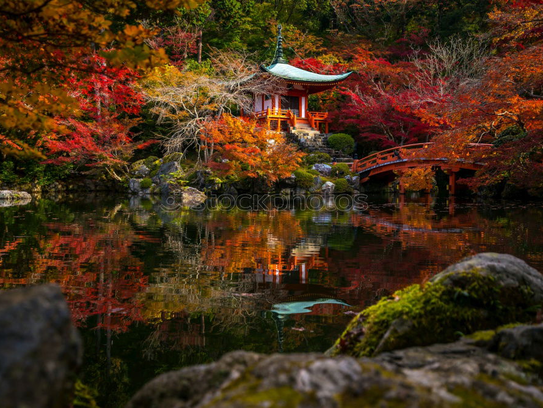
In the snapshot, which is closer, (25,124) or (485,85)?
(25,124)

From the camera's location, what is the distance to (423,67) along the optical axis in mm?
26322

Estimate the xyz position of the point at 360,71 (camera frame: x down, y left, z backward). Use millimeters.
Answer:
(-8615, -5752, -27221)

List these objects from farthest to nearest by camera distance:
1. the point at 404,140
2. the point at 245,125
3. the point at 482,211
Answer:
the point at 404,140 → the point at 245,125 → the point at 482,211

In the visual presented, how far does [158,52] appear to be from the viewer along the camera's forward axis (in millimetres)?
2624

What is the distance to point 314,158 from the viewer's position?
2466 cm

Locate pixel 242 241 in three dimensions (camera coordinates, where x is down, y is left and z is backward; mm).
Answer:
(742, 575, -8155)

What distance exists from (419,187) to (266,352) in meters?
21.4

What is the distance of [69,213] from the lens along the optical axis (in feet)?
41.4

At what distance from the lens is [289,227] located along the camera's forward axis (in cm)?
1024

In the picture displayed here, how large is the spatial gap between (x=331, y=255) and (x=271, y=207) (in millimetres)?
9348

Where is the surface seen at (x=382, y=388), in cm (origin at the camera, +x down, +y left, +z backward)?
(54, -32, -122)

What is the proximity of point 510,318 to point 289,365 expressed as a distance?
1460 mm

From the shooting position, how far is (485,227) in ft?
32.0

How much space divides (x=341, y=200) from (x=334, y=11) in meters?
21.7

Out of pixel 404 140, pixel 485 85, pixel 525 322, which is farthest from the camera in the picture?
pixel 404 140

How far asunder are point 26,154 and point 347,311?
3.08 metres

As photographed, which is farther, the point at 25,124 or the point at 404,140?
the point at 404,140

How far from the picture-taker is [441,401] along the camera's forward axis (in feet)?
3.93

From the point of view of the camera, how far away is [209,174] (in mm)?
21757

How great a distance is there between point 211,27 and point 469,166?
63.9 feet

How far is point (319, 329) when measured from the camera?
3627mm

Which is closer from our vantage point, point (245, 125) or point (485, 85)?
point (485, 85)
